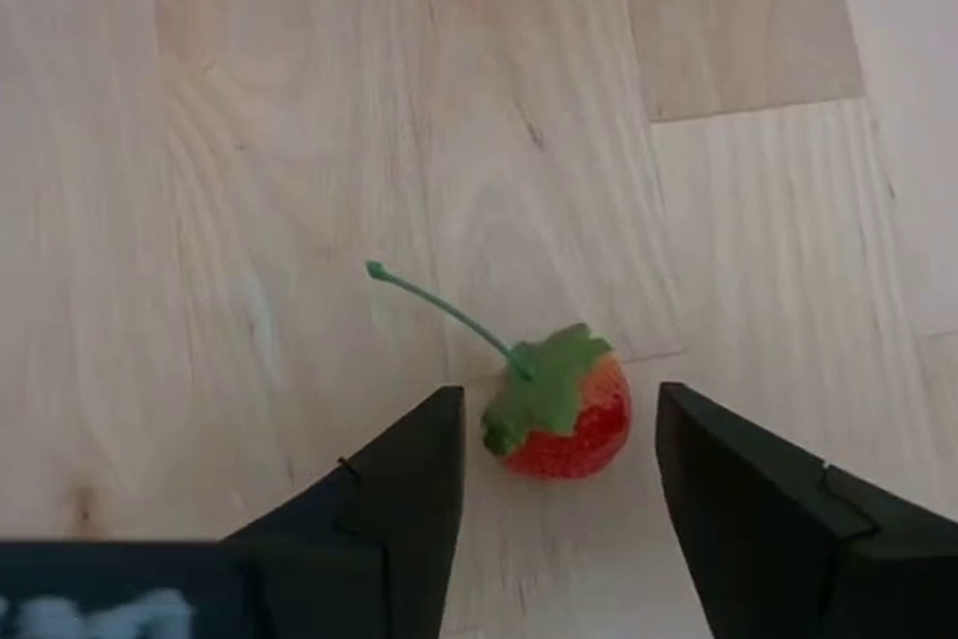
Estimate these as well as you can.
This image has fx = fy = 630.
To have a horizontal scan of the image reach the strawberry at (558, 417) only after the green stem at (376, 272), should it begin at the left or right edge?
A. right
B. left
B
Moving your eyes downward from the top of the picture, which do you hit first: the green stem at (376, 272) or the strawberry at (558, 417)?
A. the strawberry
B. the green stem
B
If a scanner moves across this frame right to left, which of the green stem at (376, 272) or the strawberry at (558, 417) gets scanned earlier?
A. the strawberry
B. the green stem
A
